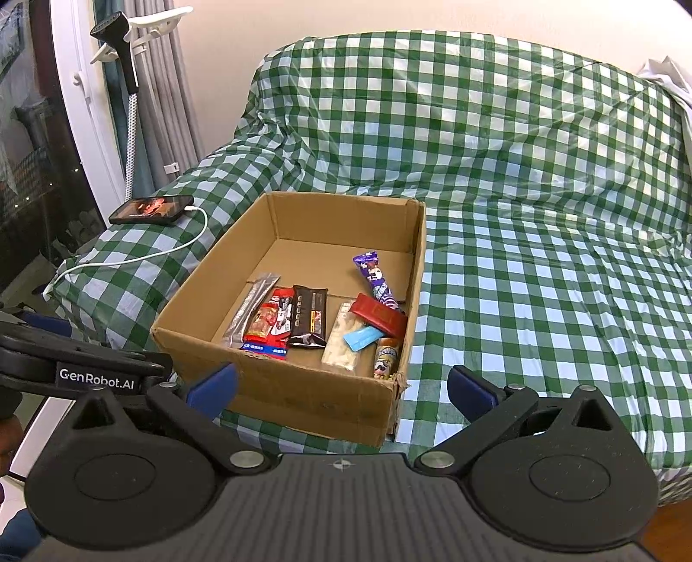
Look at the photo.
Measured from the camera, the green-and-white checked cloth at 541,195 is 25.8 in away.
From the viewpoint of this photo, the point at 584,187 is 24.0 in away.
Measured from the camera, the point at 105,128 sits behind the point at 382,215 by 10.8 in.
